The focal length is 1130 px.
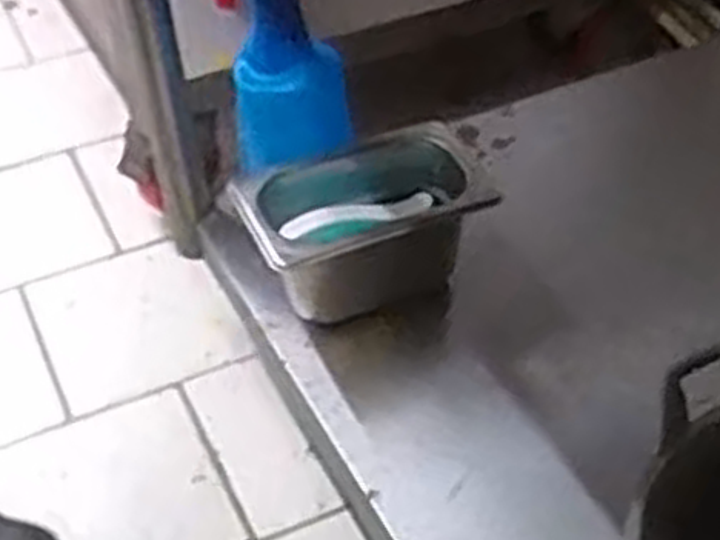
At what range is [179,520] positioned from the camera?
96.6cm

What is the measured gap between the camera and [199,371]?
109.7 cm

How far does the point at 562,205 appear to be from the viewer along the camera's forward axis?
113.5 centimetres

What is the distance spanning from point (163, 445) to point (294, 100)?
0.348 meters

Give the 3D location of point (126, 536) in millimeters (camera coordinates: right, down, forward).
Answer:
(-197, 227, 961)

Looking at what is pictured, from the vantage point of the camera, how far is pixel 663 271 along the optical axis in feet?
3.693

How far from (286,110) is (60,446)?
15.10 inches

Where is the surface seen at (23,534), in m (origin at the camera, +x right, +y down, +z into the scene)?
(-0.274, 0.217, 0.930)

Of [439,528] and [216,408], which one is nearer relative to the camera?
[439,528]

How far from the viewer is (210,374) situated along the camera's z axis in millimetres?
1074

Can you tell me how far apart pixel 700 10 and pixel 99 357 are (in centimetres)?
93.8

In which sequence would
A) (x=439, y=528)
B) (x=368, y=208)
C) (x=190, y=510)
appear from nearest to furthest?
(x=439, y=528)
(x=368, y=208)
(x=190, y=510)

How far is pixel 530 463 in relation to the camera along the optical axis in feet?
2.536

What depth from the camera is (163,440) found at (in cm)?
103.0

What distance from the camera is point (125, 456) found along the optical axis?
40.33 inches

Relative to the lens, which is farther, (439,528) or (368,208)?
(368,208)

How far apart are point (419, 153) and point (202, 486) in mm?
349

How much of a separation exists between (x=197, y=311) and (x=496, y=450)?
444mm

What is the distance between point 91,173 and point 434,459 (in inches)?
29.00

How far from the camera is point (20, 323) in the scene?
46.63 inches

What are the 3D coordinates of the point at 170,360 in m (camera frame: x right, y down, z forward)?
(-0.184, 0.090, 1.113)

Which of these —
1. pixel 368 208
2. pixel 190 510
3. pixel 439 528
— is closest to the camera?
pixel 439 528
